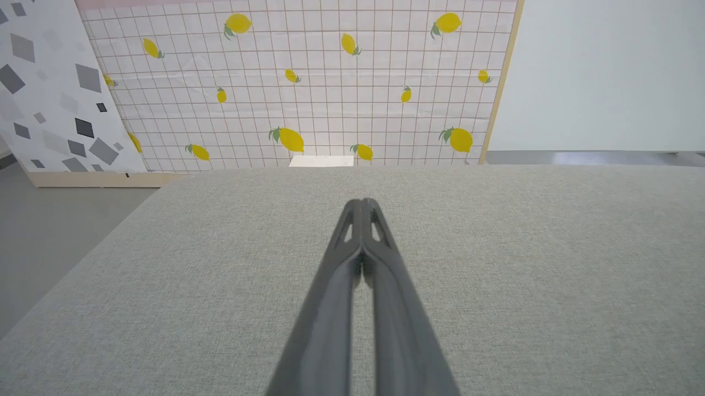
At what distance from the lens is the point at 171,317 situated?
0.223 m

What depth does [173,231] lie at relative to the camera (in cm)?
31.6

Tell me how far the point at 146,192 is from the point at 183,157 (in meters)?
0.238

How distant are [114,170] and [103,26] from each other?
52.3 cm

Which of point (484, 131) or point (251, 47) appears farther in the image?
point (484, 131)

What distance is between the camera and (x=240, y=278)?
9.87 inches

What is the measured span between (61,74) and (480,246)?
1.240 meters

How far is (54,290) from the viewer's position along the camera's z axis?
0.258 m

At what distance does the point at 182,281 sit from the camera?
253 mm

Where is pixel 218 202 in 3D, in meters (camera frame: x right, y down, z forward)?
(-0.181, 0.018, 0.364)

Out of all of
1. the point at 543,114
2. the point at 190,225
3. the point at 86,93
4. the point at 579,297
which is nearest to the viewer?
the point at 579,297

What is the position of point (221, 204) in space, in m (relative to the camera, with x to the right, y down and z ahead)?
(-0.174, 0.021, 0.358)

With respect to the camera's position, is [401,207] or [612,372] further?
[401,207]

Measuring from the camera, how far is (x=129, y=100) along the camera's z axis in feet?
2.800

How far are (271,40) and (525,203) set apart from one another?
75.8cm

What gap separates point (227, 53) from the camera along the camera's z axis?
778 mm

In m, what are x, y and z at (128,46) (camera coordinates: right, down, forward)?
(-0.658, -0.422, 0.762)

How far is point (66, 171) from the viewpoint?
101.0cm

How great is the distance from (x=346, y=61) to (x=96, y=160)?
1.006 m

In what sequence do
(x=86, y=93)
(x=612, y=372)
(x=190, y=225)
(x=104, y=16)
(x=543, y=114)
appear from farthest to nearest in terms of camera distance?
1. (x=543, y=114)
2. (x=86, y=93)
3. (x=104, y=16)
4. (x=190, y=225)
5. (x=612, y=372)

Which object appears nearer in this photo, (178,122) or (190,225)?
(190,225)

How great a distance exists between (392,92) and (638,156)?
119.6cm

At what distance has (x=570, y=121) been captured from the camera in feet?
3.439
